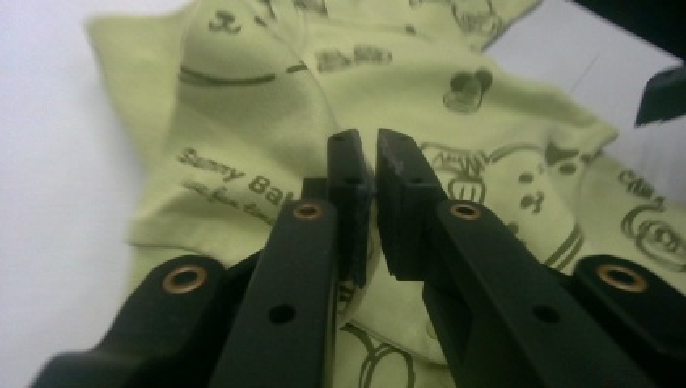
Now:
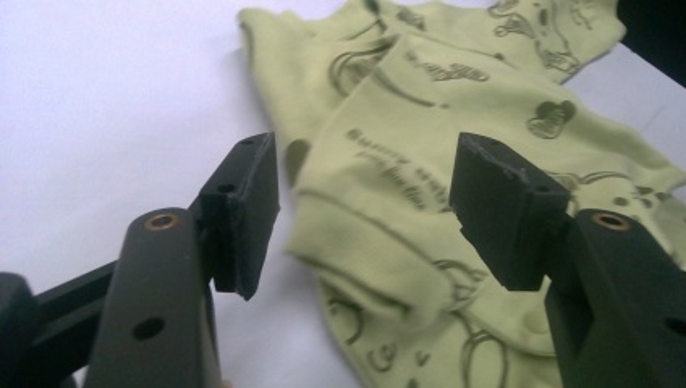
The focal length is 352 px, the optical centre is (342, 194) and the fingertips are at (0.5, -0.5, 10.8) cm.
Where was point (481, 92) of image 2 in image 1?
[385, 74]
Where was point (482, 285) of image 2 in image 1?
[369, 293]
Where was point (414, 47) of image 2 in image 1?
[311, 36]
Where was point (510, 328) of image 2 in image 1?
[410, 338]
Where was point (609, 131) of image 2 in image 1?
[530, 95]
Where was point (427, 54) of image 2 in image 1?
[326, 41]
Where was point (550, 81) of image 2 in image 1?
[466, 48]
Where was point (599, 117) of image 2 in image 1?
[520, 80]
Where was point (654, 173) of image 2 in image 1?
[582, 132]
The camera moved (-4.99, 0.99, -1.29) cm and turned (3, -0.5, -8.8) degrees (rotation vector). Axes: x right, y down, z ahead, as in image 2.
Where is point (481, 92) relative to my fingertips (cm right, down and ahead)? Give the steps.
Match in image 1: (385, 74)
Lens distortion: small
With the camera's turn undone = (385, 74) rotated by (-3, 0.5, 8.8) degrees = (404, 102)
Shift in x = 404 − 481 = -77 px
Pixels from centre = 404 − 342 = 62 px
Depth = (focal length × move right − pixels from centre × move ahead) ÷ shift = (352 × (-4.99) − 62 × (-1.29)) ÷ (-77) = (-1756.48 − (-79.98)) ÷ (-77) = -1676.5 ÷ (-77) = 21.8 cm
Right of the camera = (x − centre x) × depth ÷ focal length = (481 − 342) × 21.8 ÷ 352 = 8.6 cm
Down from the camera = (y − centre y) × depth ÷ focal length = (92 − 194) × 21.8 ÷ 352 = -6.3 cm
Offset = (right, down, depth) − fingertips = (8.6, -6.3, 21.8) − (0.5, -0.5, 10.8) = (8.1, -5.8, 11.0) cm
Is that point where the fingertips would close? no
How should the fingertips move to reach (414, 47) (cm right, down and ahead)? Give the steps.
Match in image 1: (311, 36)
Lens distortion: small
With the camera's turn undone = (311, 36) rotated by (-3, 0.5, 8.8) degrees = (337, 55)
Shift in x = 337 − 414 = -77 px
Pixels from centre = 337 − 342 = -5 px
Depth = (focal length × move right − pixels from centre × move ahead) ÷ shift = (352 × (-4.99) − (-5) × (-1.29)) ÷ (-77) = (-1756.48 − 6.45) ÷ (-77) = -1762.93 ÷ (-77) = 22.9 cm
Right of the camera = (x − centre x) × depth ÷ focal length = (414 − 342) × 22.9 ÷ 352 = 4.7 cm
Down from the camera = (y − centre y) × depth ÷ focal length = (47 − 194) × 22.9 ÷ 352 = -9.6 cm
Offset = (right, down, depth) − fingertips = (4.7, -9.6, 22.9) − (0.5, -0.5, 10.8) = (4.2, -9.1, 12.1) cm
Is that point where the fingertips would close? no
